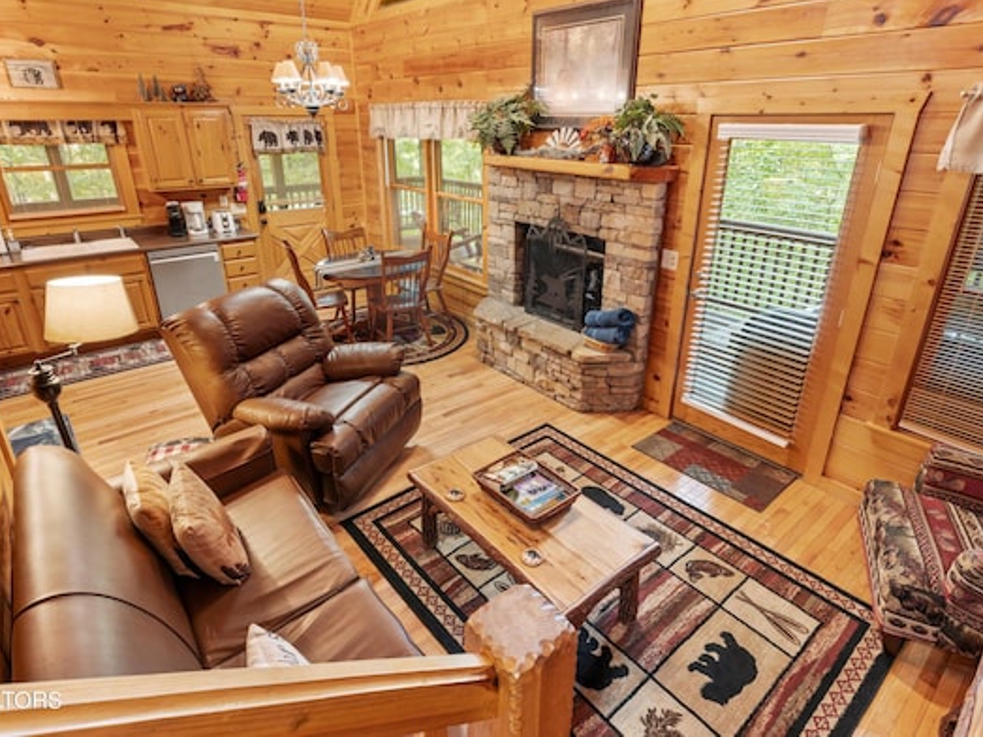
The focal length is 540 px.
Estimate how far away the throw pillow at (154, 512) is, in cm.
182.5
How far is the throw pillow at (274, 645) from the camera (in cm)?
149.2
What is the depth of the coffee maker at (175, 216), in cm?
538.7
